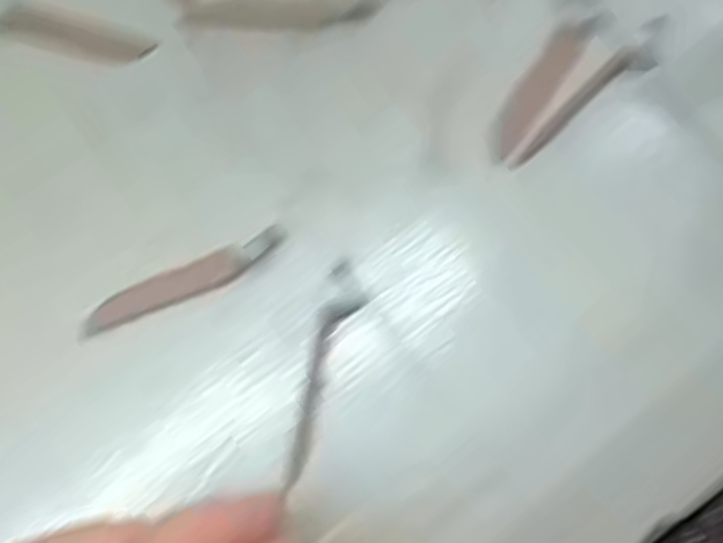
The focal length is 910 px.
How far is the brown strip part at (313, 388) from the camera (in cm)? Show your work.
Opposite edges: (351, 266), (284, 499)
Actual size ≈ 6.5 cm
Size in pixels = √((351 − 284)² + (499 − 266)²) = 242 px
Depth = focal length × actual size ÷ size in pixels = 910 × 6.5 ÷ 242 = 24.4 cm
